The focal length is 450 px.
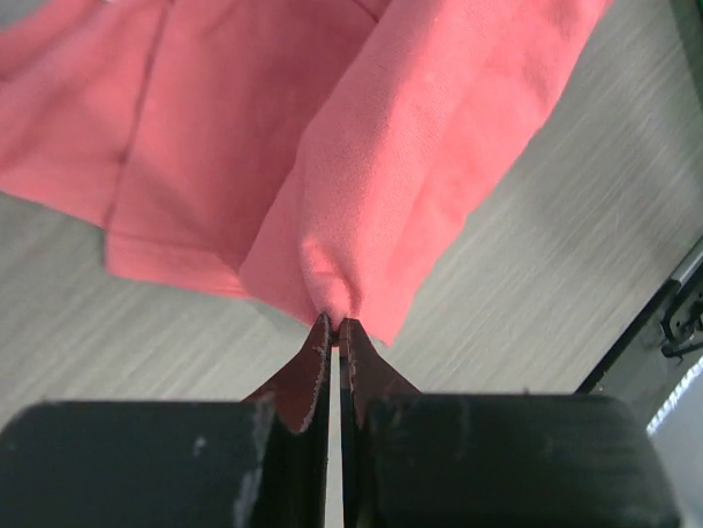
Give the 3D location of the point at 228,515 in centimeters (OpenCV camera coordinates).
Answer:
(-0.8, 1.6, 2.8)

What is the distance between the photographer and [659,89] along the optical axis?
368 mm

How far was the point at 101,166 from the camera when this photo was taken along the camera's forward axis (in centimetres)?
20.5

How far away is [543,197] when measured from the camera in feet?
1.100

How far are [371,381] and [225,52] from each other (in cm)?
18.9

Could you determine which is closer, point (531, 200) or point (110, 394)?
point (110, 394)

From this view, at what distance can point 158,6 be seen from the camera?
20.2 cm

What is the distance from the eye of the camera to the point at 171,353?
0.237m

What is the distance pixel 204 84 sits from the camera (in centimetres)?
21.6

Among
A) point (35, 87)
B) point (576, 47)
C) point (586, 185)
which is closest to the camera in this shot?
point (35, 87)

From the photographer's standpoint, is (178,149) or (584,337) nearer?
(178,149)

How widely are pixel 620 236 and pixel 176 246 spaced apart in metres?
0.357

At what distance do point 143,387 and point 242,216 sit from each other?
4.09 inches

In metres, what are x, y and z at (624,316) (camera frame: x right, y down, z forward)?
(0.251, 0.048, 0.414)

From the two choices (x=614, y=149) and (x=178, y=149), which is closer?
(x=178, y=149)

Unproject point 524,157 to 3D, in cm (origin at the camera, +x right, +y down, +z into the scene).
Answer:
(12.2, -7.5, 31.9)

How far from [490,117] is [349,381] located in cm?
22.2

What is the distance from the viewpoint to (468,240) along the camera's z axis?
312 mm

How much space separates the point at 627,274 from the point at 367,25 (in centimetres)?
31.8

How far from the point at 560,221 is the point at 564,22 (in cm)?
14.4

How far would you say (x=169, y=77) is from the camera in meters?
0.210

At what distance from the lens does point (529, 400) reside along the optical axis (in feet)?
0.112

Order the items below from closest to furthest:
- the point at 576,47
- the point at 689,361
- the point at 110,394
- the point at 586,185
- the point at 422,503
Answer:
1. the point at 422,503
2. the point at 110,394
3. the point at 576,47
4. the point at 586,185
5. the point at 689,361
